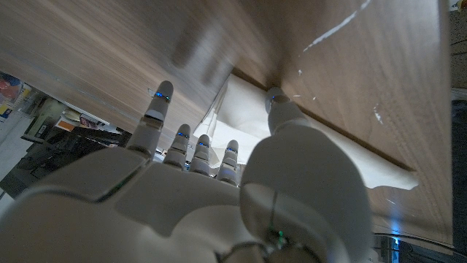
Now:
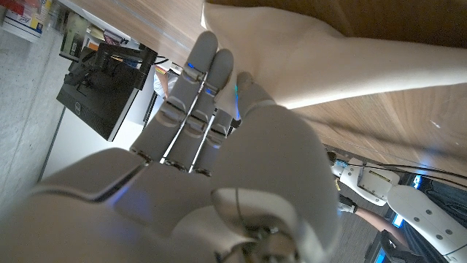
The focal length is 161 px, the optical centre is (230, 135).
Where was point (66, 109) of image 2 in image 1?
[5, 194]
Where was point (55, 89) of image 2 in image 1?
[1, 171]
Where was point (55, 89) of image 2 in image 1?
[0, 170]
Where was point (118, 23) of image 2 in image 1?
[100, 114]
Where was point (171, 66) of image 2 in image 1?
hidden
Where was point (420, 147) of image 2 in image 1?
[386, 216]
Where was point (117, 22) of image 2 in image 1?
[99, 113]
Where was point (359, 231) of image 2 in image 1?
out of view
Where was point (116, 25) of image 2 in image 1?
[97, 115]
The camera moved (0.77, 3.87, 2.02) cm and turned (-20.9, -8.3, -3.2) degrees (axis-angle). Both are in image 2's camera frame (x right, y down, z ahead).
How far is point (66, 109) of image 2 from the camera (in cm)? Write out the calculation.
In image 1: (5, 194)
Lens distortion: small, but non-square pixels can throw off triangulation
Depth by eye ≈ 181.6 cm
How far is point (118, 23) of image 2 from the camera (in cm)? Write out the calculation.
In image 1: (100, 114)
Lens distortion: small, but non-square pixels can throw off triangulation
Depth by eye ≈ 47.7 cm
